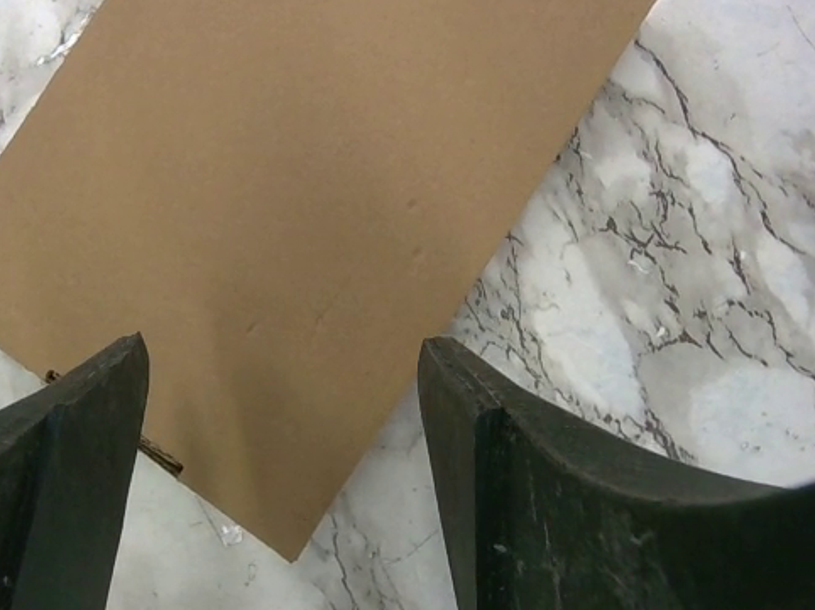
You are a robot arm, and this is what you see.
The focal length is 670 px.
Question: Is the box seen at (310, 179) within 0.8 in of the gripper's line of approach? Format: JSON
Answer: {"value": true}

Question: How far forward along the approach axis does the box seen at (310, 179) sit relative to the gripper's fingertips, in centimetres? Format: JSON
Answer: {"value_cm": 6.2}

